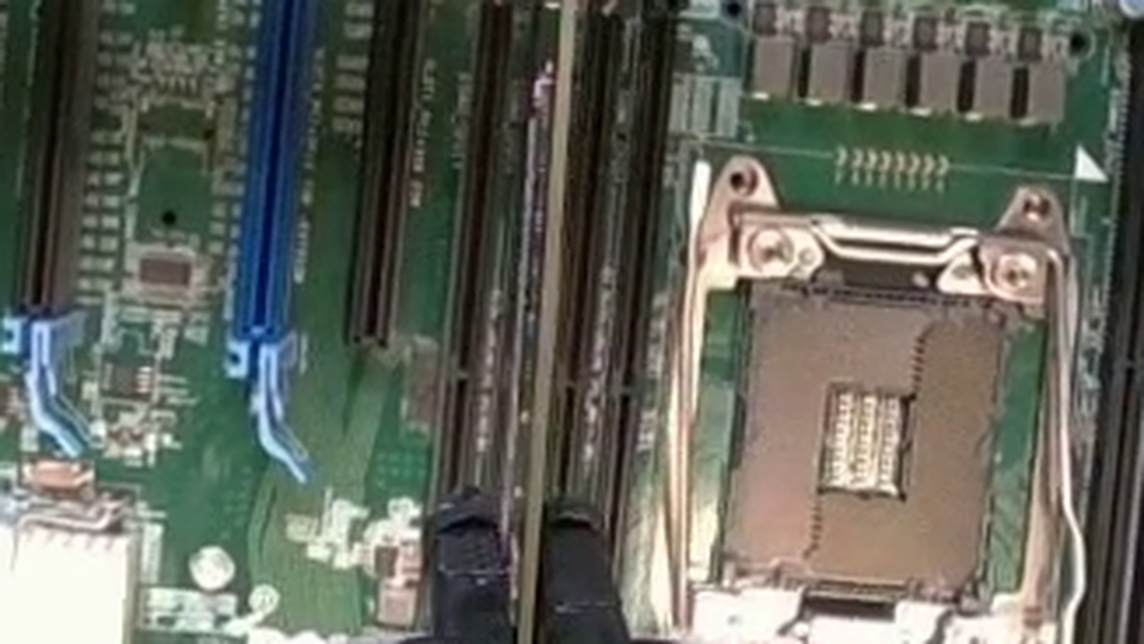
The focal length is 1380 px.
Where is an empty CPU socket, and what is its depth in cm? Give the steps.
Pixel: (858, 411)
Endpoints: (848, 585), (882, 300)
Apparent span = √((882 − 848)² + (585 − 300)²) = 287 px
Actual span ≈ 5.4 cm
Depth = focal length × actual span / apparent span = 1380 × 5.4 / 287 = 26.0 cm
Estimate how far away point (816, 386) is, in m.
0.259
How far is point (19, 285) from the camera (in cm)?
25.1
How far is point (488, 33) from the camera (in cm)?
25.7
